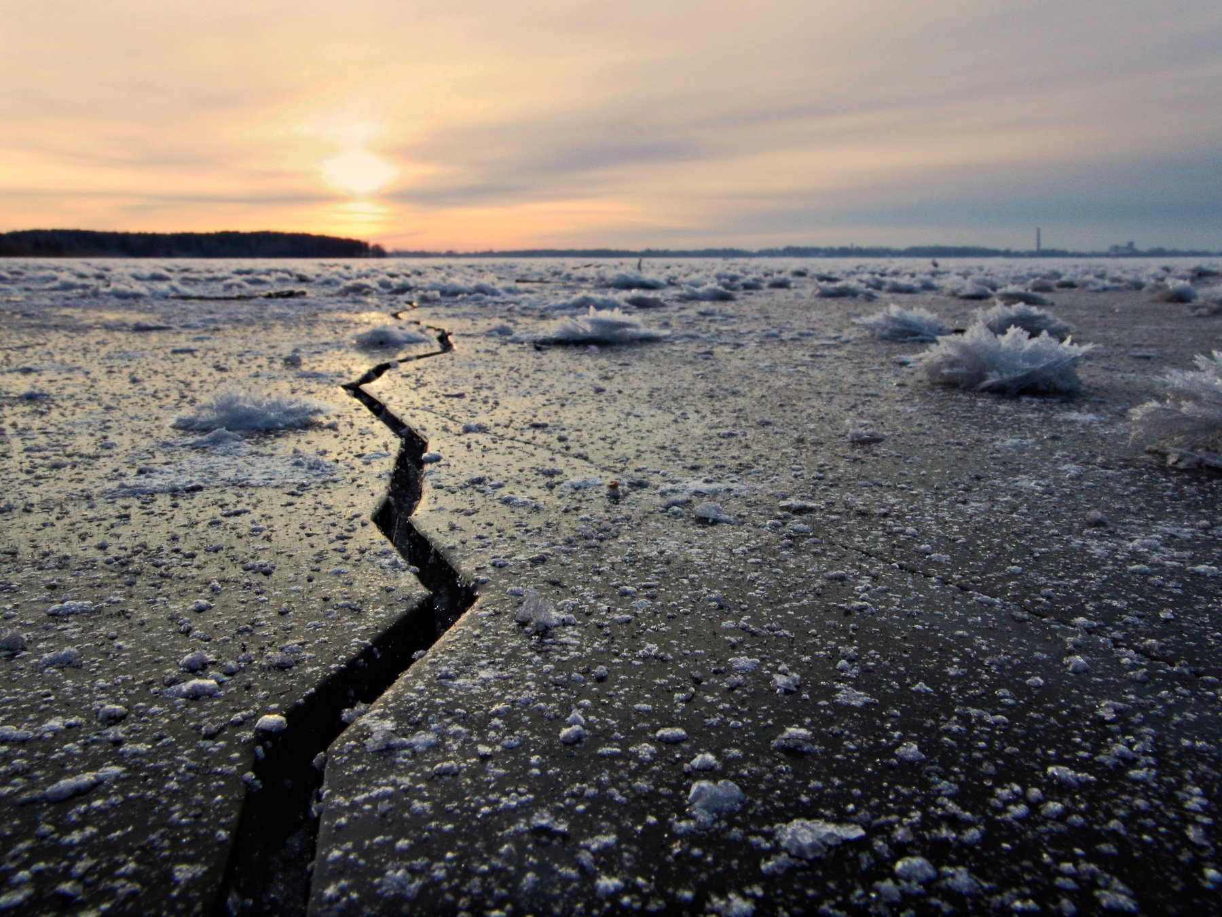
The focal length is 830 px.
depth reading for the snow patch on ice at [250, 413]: 491 millimetres.
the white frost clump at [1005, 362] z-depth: 593 millimetres.
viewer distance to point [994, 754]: 236 millimetres.
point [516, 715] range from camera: 247 millimetres.
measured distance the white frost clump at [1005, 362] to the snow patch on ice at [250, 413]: 505 millimetres.
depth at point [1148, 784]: 227 millimetres.
